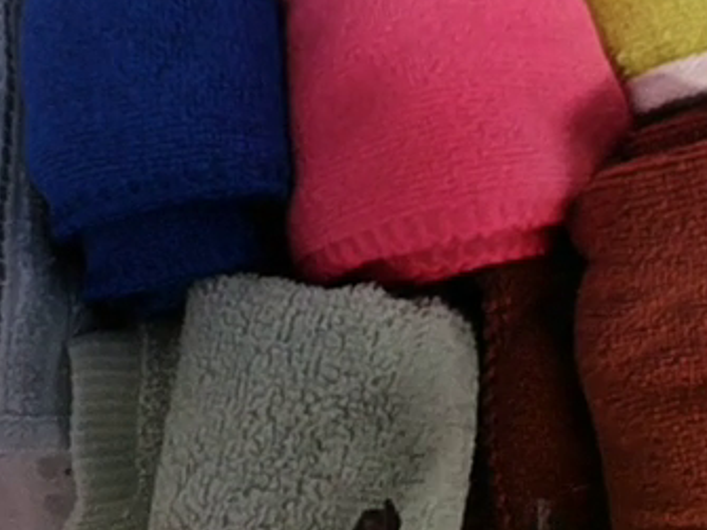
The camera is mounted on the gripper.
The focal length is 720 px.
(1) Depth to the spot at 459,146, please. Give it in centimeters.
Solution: ~10.7 centimetres
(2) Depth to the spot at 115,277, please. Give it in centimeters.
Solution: ~12.0 centimetres
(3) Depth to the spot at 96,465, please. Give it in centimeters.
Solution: ~12.9 centimetres
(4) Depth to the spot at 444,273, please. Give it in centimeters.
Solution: ~11.8 centimetres
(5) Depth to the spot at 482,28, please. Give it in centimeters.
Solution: ~10.8 centimetres
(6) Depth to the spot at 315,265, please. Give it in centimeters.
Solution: ~12.2 centimetres
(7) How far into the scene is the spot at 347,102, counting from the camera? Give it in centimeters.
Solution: ~11.3 centimetres
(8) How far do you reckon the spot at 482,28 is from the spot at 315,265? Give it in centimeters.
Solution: ~4.8 centimetres
